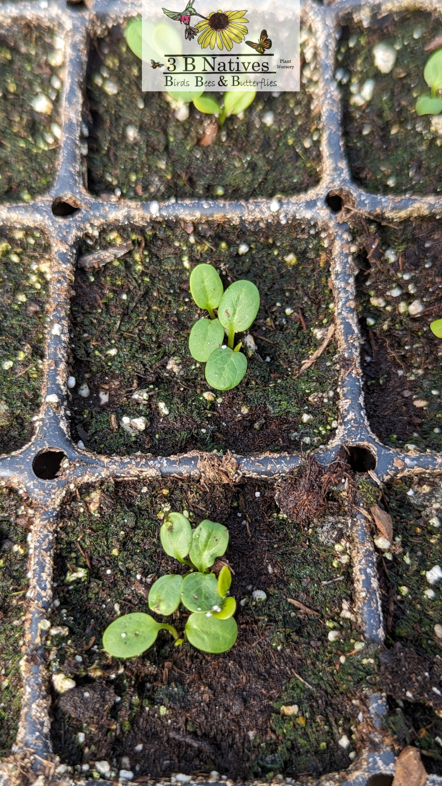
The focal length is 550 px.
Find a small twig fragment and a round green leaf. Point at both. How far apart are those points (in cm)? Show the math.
Small twig fragment: pixel (104, 255), depth ≈ 11.1 cm
Round green leaf: pixel (131, 635), depth ≈ 8.5 cm
Offset in the image plane ≈ 6.5 cm
Depth offset = 11.1 − 8.5 = 2.6 cm
Straight-line distance = √(offset in the image plane² + depth offset²) = √(6.5² + 2.6²) = 7.0 cm
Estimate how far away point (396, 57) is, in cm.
11.7
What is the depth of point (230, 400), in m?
0.106
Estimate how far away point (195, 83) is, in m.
0.116
